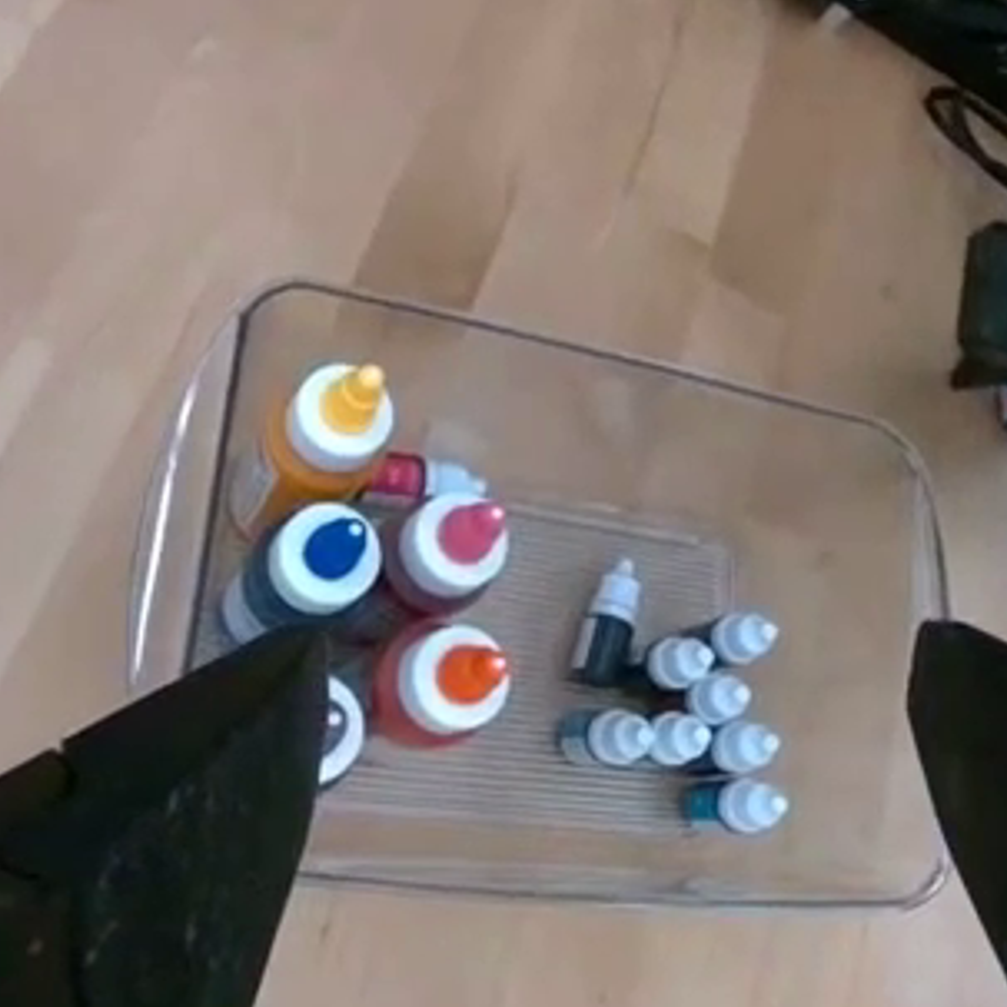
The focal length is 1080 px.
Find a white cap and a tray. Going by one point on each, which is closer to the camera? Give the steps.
White cap: pixel (679, 729), depth ≈ 37.6 cm
Tray: pixel (759, 496), depth ≈ 47.1 cm
Depths: 37.6 < 47.1
Answer: white cap
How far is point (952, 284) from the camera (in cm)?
56.2
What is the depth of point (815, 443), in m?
0.493
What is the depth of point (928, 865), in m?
0.450
